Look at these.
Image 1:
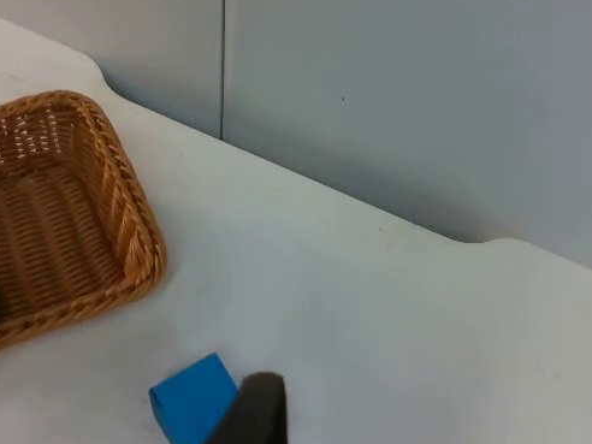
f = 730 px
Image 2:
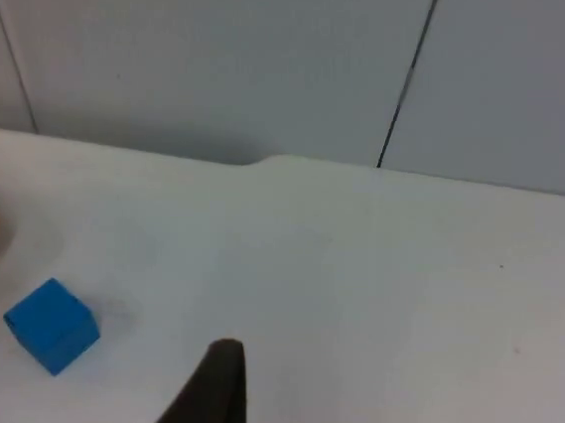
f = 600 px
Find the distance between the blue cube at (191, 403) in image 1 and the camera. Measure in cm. about 47.6 cm
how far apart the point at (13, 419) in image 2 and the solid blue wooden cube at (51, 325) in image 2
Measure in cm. about 8.1 cm
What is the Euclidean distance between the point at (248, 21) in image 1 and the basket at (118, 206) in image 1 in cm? about 17.5 cm
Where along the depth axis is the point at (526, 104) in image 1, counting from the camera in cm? about 51.5 cm
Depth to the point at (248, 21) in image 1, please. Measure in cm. about 57.5 cm
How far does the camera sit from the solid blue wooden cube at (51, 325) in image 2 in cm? about 47.9 cm
